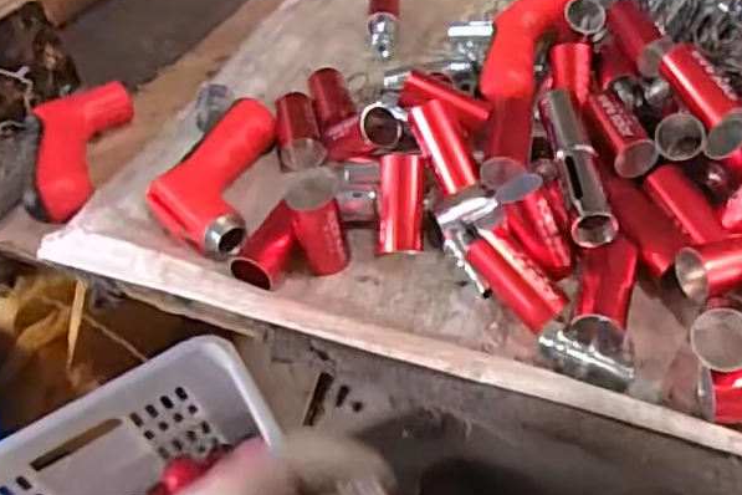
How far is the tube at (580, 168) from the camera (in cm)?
47.3
